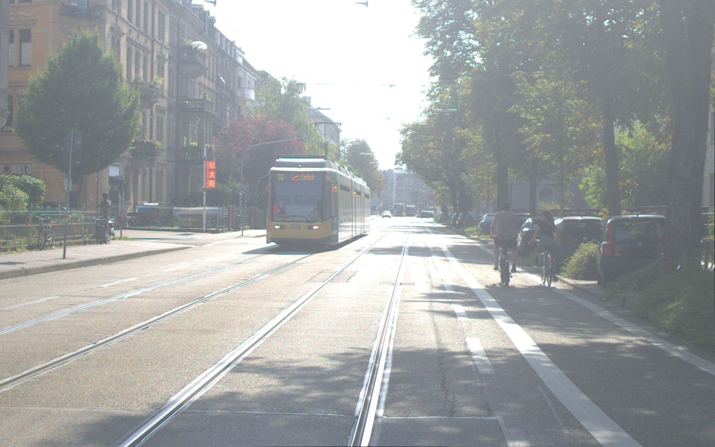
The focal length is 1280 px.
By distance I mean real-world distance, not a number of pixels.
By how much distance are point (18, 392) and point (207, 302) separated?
10.1 meters

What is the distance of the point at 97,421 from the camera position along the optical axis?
9.02 meters

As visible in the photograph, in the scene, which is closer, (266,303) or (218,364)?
(218,364)

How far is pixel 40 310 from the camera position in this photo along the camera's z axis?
60.9ft

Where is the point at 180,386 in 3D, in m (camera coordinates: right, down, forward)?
(-1.49, 1.42, 10.90)

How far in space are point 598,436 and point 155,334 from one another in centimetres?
805

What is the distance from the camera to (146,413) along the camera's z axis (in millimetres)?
9516

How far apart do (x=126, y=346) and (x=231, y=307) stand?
5531 millimetres

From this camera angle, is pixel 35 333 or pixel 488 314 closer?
pixel 35 333

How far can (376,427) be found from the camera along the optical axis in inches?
379

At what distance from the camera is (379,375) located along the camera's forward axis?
1198cm

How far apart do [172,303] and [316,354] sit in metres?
7.31

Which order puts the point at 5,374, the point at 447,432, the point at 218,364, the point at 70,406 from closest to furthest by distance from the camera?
1. the point at 447,432
2. the point at 70,406
3. the point at 5,374
4. the point at 218,364

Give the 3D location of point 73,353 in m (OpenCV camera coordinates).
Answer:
(-2.91, 1.38, 13.19)

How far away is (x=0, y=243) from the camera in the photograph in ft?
110

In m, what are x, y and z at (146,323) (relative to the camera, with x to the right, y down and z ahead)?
(-2.74, 1.37, 16.71)

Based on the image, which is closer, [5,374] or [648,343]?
[5,374]

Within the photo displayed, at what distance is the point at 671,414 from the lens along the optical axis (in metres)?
9.82

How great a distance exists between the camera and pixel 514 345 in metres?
14.8

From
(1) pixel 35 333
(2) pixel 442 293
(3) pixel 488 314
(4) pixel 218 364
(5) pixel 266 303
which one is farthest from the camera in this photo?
(2) pixel 442 293

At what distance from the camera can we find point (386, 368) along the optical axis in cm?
1270

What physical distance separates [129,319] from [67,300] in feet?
11.9

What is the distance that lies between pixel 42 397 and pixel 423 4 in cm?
5408
